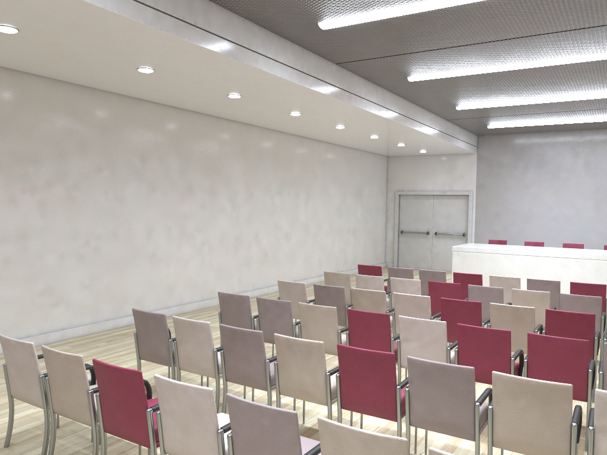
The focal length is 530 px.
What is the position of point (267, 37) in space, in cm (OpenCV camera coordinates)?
(-44, -230, 632)

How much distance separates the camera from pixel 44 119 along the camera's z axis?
6.87 meters

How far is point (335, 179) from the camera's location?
45.0 ft

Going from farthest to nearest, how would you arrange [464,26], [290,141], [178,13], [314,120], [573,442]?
[290,141] → [314,120] → [464,26] → [178,13] → [573,442]

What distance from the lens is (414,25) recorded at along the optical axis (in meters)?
6.08

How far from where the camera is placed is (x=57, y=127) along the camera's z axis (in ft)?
23.1

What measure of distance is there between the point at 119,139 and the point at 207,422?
19.5ft

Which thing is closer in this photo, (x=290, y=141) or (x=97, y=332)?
(x=97, y=332)

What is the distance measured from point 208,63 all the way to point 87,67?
152cm

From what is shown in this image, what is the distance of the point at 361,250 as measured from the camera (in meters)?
15.3

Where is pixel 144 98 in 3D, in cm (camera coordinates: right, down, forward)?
(-245, -200, 811)

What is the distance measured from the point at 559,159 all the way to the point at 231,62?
11.1m

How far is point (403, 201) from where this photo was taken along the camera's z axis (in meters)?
16.5

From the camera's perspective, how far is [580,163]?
45.2 feet

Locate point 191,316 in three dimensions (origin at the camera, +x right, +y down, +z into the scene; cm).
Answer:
(-189, 149, 886)

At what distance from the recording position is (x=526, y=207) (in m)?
14.5

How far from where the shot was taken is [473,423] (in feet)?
11.1

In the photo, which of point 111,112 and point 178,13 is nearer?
point 178,13

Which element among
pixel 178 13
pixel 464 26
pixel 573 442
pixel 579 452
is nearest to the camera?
pixel 573 442

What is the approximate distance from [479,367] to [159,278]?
5.69m

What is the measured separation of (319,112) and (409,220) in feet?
26.7

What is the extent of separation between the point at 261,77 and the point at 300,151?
5.60 metres

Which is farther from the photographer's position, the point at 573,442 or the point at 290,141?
the point at 290,141
